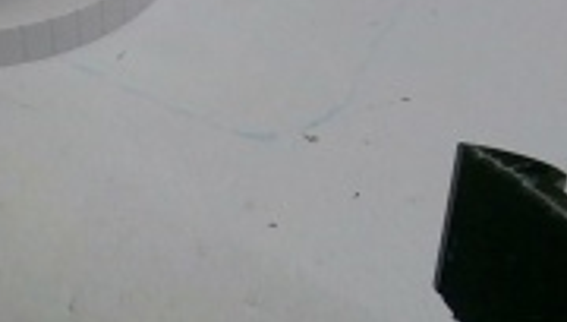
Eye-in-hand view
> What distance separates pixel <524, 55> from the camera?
26.8cm
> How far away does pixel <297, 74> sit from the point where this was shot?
24.2cm
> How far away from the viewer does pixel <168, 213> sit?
19.3cm
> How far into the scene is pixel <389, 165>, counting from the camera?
22.0cm
